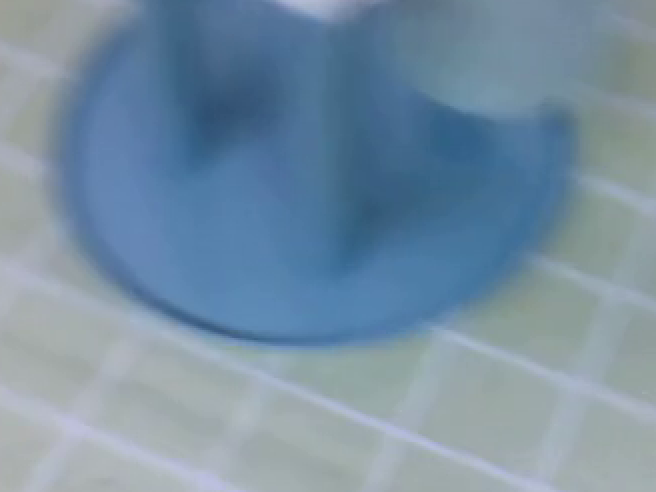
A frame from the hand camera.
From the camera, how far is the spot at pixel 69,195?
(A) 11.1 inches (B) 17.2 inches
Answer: B
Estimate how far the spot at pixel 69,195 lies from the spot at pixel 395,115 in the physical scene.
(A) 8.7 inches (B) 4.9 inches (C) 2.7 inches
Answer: B
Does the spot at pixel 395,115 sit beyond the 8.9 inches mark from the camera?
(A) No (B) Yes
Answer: B
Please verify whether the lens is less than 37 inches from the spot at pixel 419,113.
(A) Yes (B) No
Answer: A
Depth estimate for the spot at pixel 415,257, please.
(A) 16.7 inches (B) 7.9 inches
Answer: A
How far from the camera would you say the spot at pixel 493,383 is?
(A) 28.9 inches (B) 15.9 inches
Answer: B
